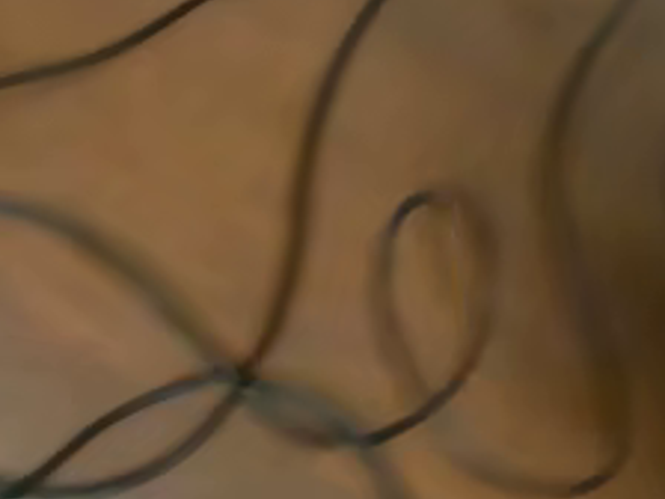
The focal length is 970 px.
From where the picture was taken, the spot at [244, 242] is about 43cm away.
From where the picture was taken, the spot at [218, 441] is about 40cm away.
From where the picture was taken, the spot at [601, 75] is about 47cm away.
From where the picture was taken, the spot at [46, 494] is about 39cm away.
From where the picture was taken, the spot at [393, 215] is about 44cm away.
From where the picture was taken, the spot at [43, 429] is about 40cm away.
